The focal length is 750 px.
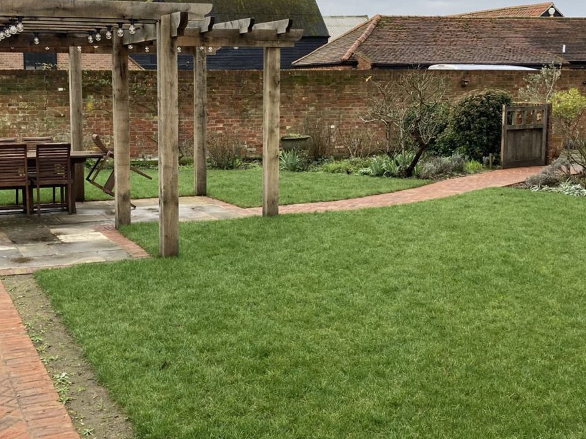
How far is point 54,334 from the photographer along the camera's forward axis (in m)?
5.40

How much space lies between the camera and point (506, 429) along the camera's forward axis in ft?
13.1

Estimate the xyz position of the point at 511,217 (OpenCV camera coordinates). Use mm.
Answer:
(2734, -37, 9805)

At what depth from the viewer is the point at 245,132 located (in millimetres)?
18024

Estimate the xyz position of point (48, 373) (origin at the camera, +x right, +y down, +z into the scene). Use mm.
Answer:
(-1566, 991, 4672)

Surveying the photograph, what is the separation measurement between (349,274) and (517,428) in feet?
10.0

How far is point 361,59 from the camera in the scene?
84.1 ft

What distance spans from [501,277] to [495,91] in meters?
10.2

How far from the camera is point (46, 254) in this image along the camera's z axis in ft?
25.7

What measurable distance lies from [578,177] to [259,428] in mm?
10770

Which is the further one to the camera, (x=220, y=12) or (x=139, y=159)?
(x=220, y=12)

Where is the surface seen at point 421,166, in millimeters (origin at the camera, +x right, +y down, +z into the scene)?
(2512, -1051, 15074)

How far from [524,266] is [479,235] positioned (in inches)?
54.2

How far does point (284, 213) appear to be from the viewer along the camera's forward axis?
405 inches

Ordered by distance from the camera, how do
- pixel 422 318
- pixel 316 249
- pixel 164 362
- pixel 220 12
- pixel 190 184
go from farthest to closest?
1. pixel 220 12
2. pixel 190 184
3. pixel 316 249
4. pixel 422 318
5. pixel 164 362

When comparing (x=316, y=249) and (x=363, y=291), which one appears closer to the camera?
(x=363, y=291)

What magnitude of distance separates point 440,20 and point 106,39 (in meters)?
21.0

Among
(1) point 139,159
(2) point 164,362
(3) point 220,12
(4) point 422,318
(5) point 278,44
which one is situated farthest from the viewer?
(3) point 220,12

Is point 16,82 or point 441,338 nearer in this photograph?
point 441,338

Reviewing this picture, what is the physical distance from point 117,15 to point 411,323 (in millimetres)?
4482

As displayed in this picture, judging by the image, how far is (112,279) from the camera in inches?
264

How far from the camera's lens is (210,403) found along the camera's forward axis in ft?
13.7

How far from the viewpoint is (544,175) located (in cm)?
1324
